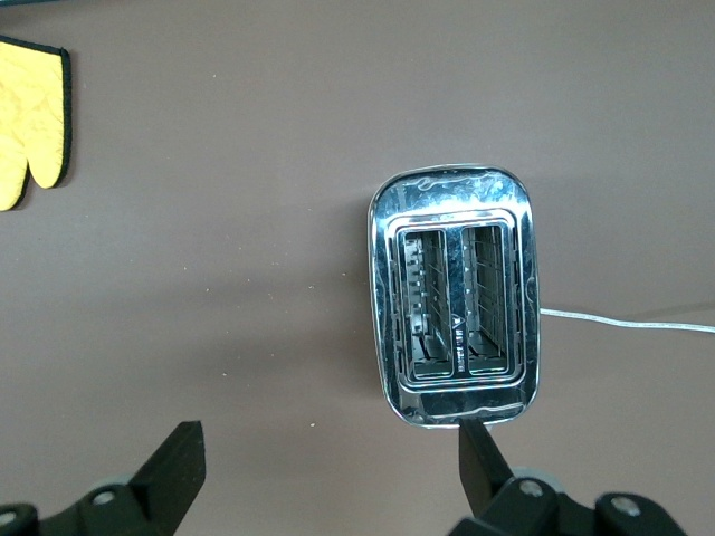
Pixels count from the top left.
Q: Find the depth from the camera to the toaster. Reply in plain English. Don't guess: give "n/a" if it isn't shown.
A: Relative to the camera, the toaster sits at a depth of 39.9cm.
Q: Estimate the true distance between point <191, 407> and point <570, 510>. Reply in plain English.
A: A string stretched from point <191, 407> to point <570, 510> would measure 60.5cm.
